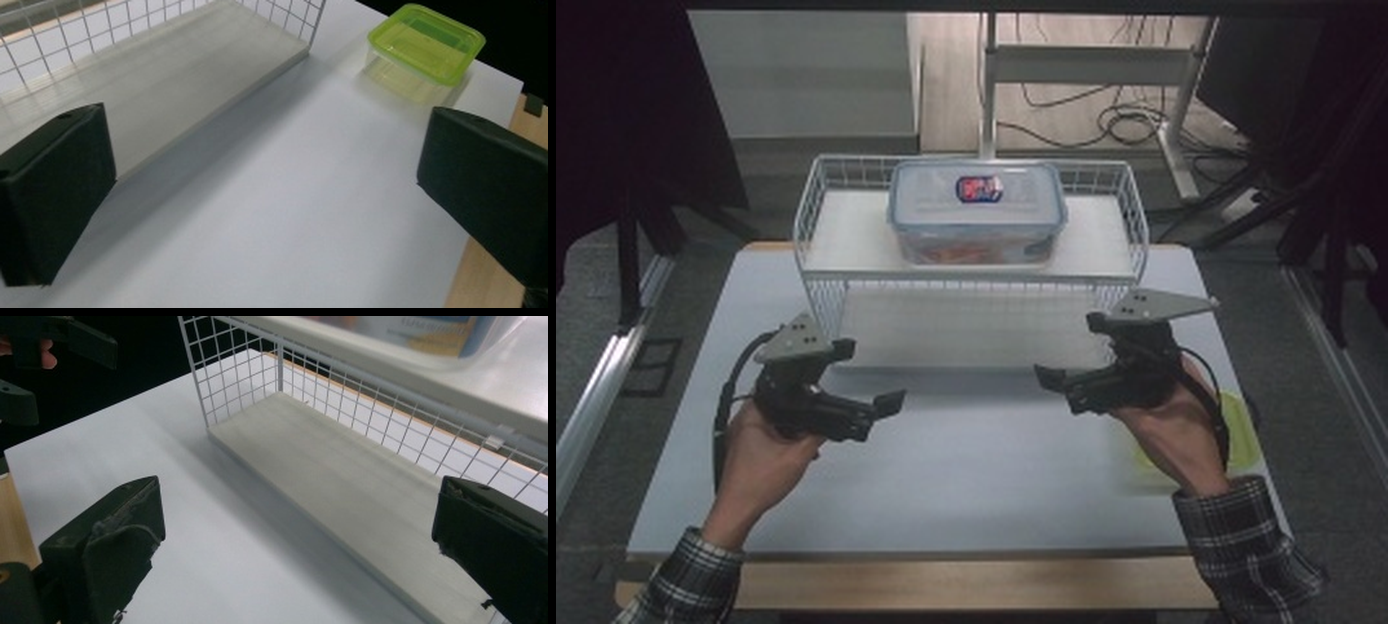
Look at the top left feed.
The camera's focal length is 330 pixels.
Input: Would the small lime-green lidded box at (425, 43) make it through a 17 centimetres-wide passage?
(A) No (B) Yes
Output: B
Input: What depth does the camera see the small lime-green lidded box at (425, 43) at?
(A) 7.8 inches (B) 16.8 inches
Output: B
